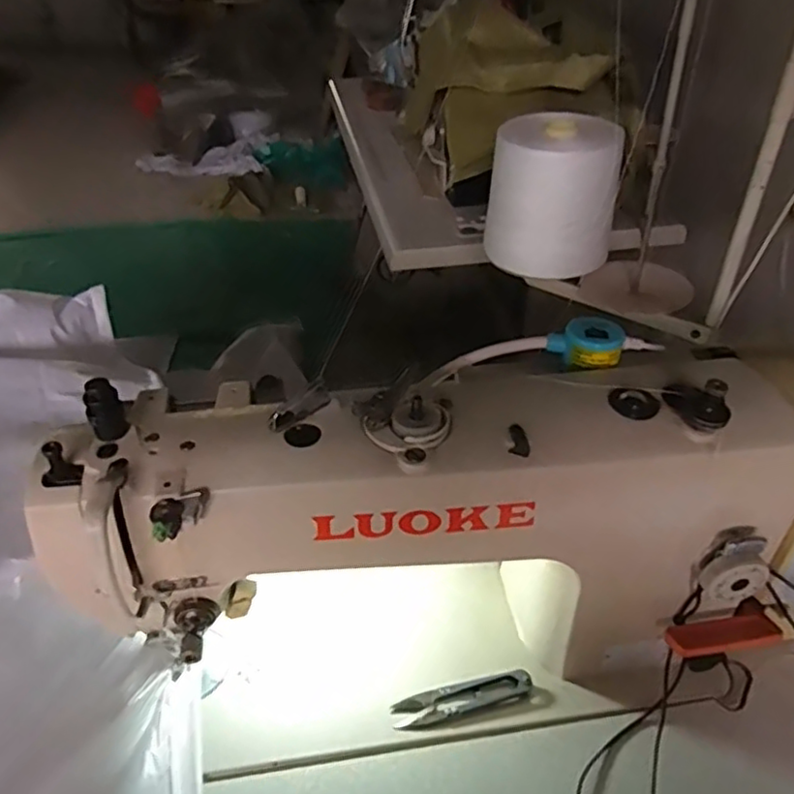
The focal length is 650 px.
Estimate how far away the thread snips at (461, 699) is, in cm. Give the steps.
Edges: (392, 726), (532, 683)
Actual size ≈ 10.5 cm
Apparent size = sqrt((532 - 392)^2 + (726 - 683)^2) = 146 px
Distance = focal length * actual size / apparent size = 650 * 10.5 / 146 = 46.7 cm
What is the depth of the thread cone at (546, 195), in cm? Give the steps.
Edges: (553, 111), (553, 279)
Actual size ≈ 19.9 cm
Apparent size = 279 - 111 = 168 px
Distance = focal length * actual size / apparent size = 650 * 19.9 / 168 = 77.0 cm
